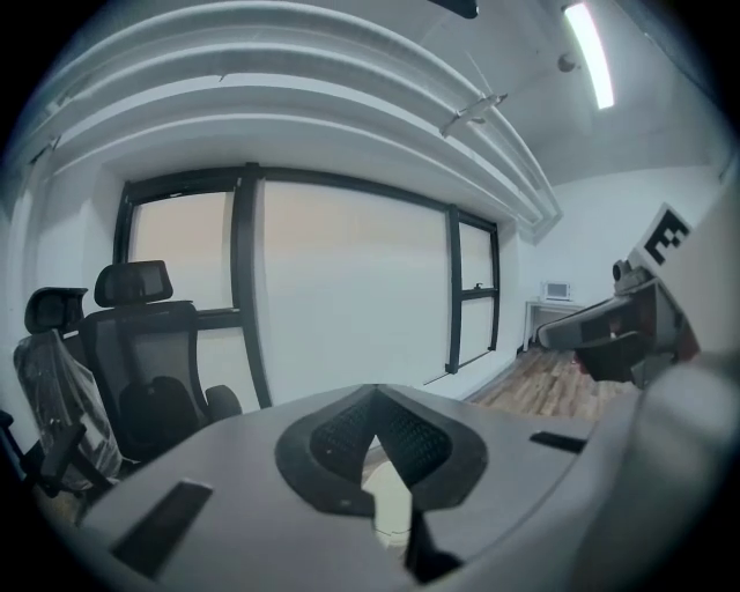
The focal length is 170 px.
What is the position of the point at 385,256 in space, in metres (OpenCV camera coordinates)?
(0.110, -0.306, 1.287)

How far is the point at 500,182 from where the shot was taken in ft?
4.288

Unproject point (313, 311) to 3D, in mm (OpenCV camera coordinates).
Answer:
(-364, 95, 1082)

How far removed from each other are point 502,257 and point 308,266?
2.234m

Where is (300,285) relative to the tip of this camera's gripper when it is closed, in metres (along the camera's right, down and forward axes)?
(-0.448, -0.127, 0.929)

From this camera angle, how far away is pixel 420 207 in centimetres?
141.5

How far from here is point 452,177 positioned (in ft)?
3.738

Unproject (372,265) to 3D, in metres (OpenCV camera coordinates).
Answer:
(0.014, -0.227, 1.244)

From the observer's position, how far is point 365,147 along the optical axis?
0.828 m

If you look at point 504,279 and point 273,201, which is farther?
point 504,279

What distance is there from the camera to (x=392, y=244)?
1.306m

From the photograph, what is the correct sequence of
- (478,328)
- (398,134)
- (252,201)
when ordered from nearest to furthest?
(252,201) < (398,134) < (478,328)

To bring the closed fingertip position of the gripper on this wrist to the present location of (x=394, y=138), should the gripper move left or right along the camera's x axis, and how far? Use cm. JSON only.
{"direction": "right", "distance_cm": 14.8}

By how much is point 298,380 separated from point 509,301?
7.862ft

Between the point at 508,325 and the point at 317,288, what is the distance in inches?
89.07

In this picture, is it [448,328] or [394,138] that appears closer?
[394,138]

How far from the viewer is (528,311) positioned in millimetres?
1932

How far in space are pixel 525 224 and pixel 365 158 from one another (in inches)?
98.15

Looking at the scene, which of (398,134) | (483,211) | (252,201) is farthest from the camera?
(483,211)

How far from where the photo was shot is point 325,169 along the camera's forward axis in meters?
0.976

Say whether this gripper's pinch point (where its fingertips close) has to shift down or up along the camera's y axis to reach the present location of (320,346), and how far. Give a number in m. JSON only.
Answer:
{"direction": "down", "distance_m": 0.275}

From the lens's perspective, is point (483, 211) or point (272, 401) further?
point (483, 211)

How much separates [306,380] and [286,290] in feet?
2.023

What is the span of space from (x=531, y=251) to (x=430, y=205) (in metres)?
1.975

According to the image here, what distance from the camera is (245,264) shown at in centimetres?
82.7

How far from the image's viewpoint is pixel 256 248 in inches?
35.88

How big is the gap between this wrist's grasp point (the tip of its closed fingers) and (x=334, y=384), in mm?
1226
